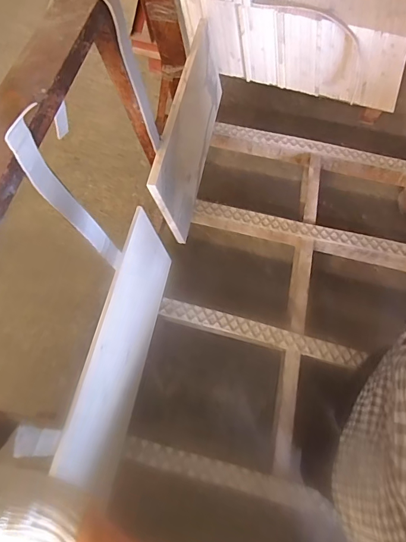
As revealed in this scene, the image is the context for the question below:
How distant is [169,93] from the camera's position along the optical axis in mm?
1137

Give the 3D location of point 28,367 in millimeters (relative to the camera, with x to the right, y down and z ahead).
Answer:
(-503, 258, 1194)

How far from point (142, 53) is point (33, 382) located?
1223mm

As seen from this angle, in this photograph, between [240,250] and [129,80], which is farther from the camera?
[240,250]

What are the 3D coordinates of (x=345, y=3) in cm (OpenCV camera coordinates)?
(42.9, -80.3, 108.5)

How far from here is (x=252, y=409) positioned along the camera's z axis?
109.8 centimetres

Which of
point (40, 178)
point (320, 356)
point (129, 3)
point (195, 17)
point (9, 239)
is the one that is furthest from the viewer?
point (129, 3)

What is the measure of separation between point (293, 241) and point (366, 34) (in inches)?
25.25

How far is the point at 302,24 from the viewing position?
109.3 cm

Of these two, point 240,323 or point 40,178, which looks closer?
point 40,178

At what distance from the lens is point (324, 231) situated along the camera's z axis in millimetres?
1155

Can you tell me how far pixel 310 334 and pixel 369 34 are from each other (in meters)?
0.863

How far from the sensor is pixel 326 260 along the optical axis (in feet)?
4.247

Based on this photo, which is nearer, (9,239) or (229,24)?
(229,24)

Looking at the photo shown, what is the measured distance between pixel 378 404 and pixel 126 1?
189.6 cm

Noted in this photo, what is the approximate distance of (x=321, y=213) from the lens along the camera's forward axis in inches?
55.16

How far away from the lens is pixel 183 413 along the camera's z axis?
113.2 cm

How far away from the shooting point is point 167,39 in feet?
3.109

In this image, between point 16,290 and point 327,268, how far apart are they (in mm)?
966

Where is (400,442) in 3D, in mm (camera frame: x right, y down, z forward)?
(118, 99, 275)

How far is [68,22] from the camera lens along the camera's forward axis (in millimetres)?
529

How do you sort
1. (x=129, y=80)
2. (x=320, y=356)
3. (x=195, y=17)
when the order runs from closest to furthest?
(x=129, y=80) → (x=320, y=356) → (x=195, y=17)

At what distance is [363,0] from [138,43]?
817 millimetres
